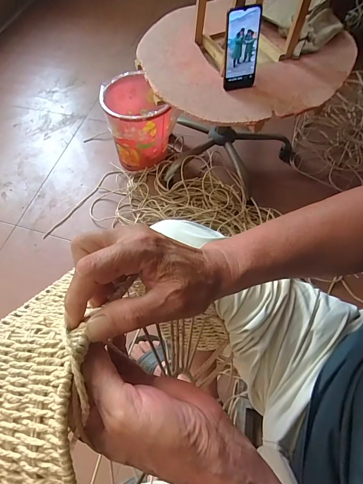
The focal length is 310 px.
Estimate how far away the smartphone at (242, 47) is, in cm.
73.4
